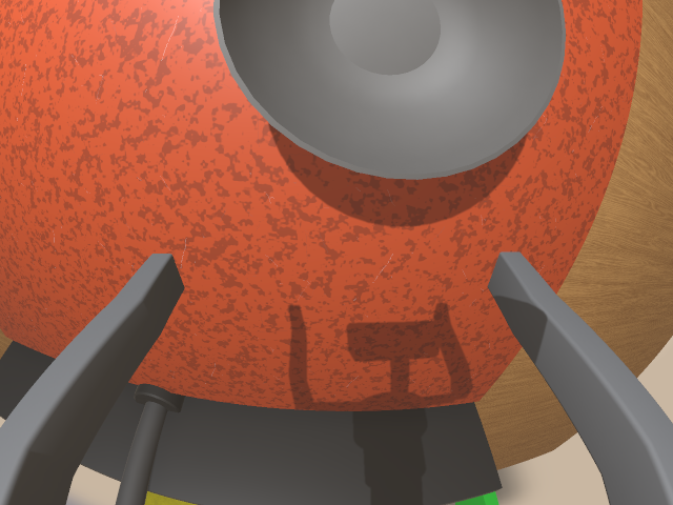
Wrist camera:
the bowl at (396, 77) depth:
18 cm.
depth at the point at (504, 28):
13 cm.
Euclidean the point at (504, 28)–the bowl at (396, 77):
8 cm.
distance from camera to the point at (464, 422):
43 cm.
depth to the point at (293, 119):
14 cm.
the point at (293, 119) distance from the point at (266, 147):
7 cm.
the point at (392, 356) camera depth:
34 cm.
